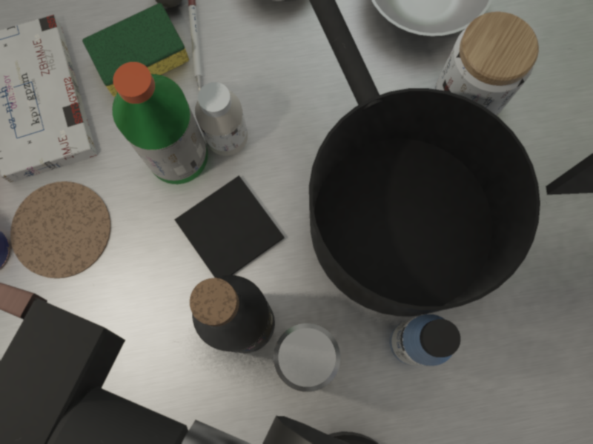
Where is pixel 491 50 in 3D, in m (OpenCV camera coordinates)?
(0.180, -0.158, 0.546)

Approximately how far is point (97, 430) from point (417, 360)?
319 mm

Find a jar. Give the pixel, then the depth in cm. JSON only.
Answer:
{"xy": [491, 60], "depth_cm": 54.4}

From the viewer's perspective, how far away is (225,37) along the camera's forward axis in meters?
0.676

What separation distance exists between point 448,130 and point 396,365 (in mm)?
241

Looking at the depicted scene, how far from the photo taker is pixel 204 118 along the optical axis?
568mm

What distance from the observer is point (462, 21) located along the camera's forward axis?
0.658 metres

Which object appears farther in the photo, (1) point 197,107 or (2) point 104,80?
(2) point 104,80

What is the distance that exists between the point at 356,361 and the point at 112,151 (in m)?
0.343

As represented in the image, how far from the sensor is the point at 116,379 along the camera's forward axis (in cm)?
59.1

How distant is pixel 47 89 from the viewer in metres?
0.639

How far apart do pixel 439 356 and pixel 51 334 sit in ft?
1.011

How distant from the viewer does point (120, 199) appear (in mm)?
633

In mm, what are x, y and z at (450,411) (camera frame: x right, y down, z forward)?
(151, 186, 582)

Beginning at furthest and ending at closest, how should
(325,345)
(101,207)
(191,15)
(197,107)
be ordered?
(191,15) > (101,207) > (197,107) > (325,345)

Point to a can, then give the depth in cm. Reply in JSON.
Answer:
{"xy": [307, 357], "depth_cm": 46.4}

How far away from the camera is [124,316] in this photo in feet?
1.985

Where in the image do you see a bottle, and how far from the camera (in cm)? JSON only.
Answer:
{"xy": [158, 123], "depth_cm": 50.3}

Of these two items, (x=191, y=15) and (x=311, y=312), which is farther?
(x=191, y=15)

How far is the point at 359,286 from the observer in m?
0.495
